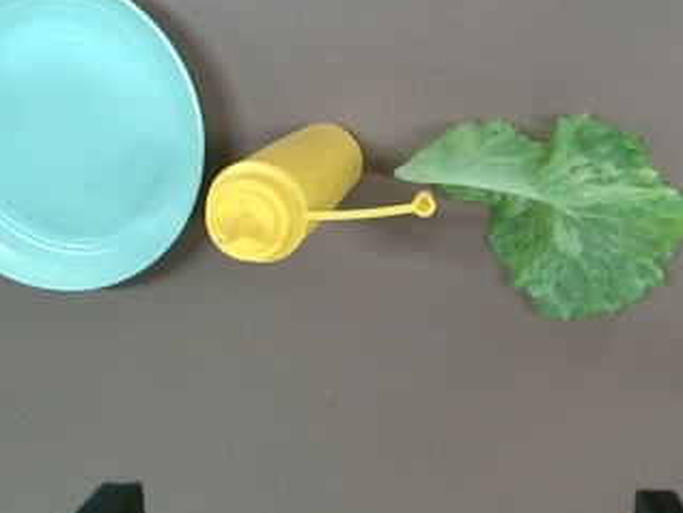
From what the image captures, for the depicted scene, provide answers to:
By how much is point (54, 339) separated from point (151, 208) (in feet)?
0.426

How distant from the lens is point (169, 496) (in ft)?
2.021

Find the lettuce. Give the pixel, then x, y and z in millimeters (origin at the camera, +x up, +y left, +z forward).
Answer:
[576,214], at (24, -135, 469)

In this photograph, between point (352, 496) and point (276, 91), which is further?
point (352, 496)

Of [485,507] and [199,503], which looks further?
[199,503]

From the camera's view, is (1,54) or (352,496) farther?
(352,496)

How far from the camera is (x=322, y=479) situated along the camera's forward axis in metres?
0.583

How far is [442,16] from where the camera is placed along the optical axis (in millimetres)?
474

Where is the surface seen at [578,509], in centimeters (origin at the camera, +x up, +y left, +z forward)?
(-16.7, -15.7, 54.5)

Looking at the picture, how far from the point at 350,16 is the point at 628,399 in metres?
0.293

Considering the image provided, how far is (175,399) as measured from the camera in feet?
1.940

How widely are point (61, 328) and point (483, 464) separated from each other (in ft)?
0.980

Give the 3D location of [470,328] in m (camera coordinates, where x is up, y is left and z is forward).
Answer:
(-0.045, -0.082, 0.525)

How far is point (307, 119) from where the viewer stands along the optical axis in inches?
20.14

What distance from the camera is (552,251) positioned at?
47.8 centimetres

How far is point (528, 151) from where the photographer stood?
0.466 m

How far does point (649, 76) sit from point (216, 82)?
25.9cm

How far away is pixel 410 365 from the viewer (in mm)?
543
